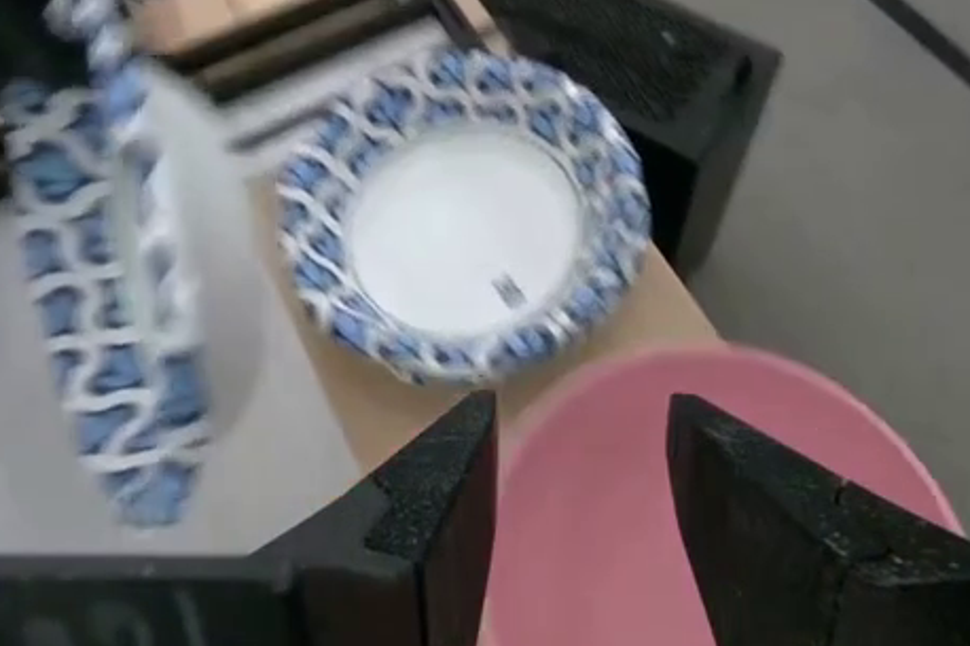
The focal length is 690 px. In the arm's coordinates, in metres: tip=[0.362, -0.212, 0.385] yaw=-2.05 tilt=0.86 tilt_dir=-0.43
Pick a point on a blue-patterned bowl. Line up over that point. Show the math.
Blue-patterned bowl: at (462, 198)
Spot straight below the gripper: (564, 613)
Error right in the picture ≈ -0.051 m
Error up in the picture ≈ 0.200 m
Picture right, in the arm's axes = (cos(yaw), sin(yaw)) = (cos(-2.05), sin(-2.05)) = (-0.461, -0.887)
Picture up, in the arm's axes = (-sin(yaw), cos(yaw)) = (0.887, -0.461)
Move = error right · picture right + error up · picture up = -0.051 · (-0.461, -0.887) + 0.200 · (0.887, -0.461) = (0.201, -0.047) m
Target = tip + move = (0.362, -0.212) + (0.201, -0.047) = (0.563, -0.259) m
Length of the move = √(0.201² + (-0.047)²) = 0.206 m
Lined up to begin with (within 0.02 m)? 0.206 ≥ 0.02, so no
